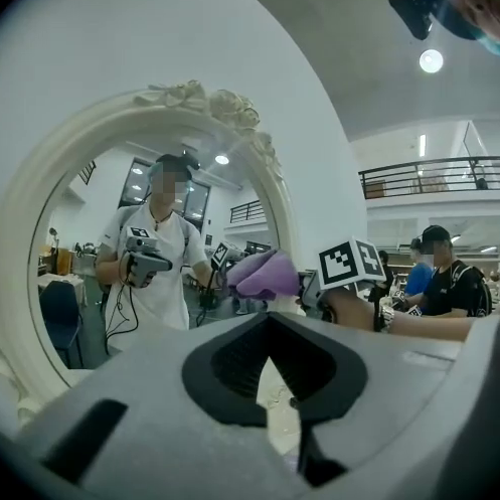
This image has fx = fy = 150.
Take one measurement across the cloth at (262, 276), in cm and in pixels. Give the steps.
Actual size ≈ 10.4 cm
Edge pixels: (257, 253), (267, 300)
Size in the image = √((267 - 257)² + (300 - 253)²) = 48 px
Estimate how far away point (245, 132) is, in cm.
25.0
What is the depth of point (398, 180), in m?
2.777
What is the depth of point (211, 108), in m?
0.199
